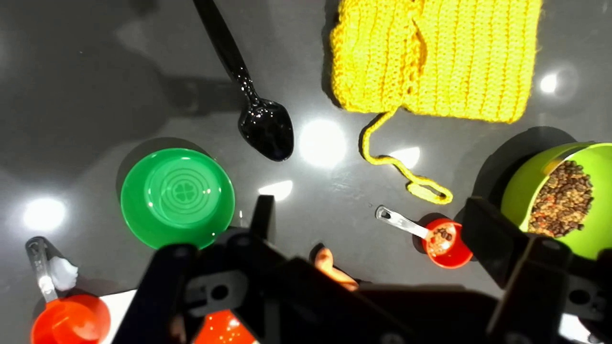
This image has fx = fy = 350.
(1) distance camera the spot at pixel (500, 277)
Answer in centimetres. Round it.
Solution: 13
(2) I want to know how far the spot at pixel (81, 226) is from the camera. Answer in centimetres. Round it.
Solution: 42
(3) Estimate how far from the lens the spot at pixel (192, 223) is. Answer in centimetres. Round it.
Solution: 44
(4) So how far away from us is the spot at pixel (415, 210) in this picture in centimetres? Round it.
Solution: 49
(5) From where the camera stands, is the spot at pixel (129, 321) or the spot at pixel (104, 325) closer?
Solution: spot at pixel (129, 321)
